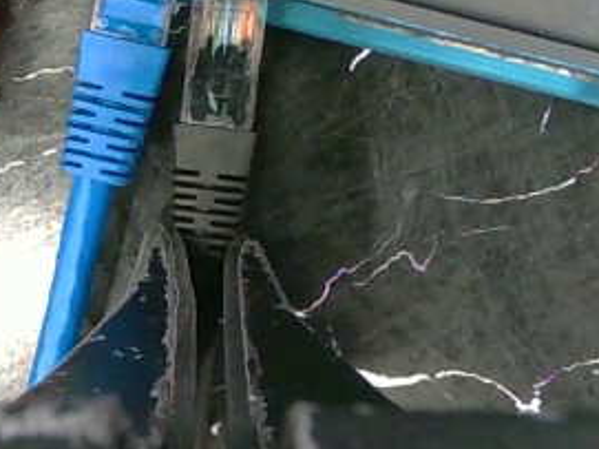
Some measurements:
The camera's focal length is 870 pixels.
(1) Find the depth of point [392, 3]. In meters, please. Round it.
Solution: Depth: 0.11 meters.
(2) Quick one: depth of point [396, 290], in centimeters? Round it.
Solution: I'd say 16 centimeters.
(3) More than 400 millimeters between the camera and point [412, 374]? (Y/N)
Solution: N
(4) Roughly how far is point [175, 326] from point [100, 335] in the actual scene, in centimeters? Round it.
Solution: About 1 centimeter, straight-line.
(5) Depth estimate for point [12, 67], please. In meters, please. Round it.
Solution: Somewhere near 0.14 meters.
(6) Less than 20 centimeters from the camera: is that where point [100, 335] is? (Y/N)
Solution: Y
